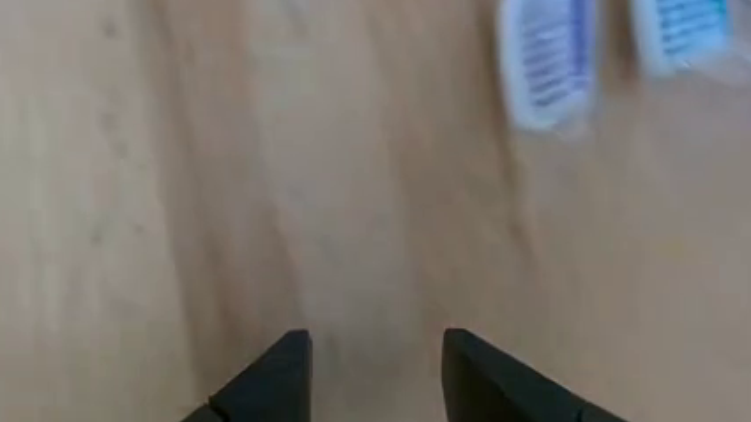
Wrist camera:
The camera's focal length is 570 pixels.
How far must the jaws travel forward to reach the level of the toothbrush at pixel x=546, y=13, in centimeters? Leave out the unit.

3.1

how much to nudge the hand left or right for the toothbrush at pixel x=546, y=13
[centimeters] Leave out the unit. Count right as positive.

3.7

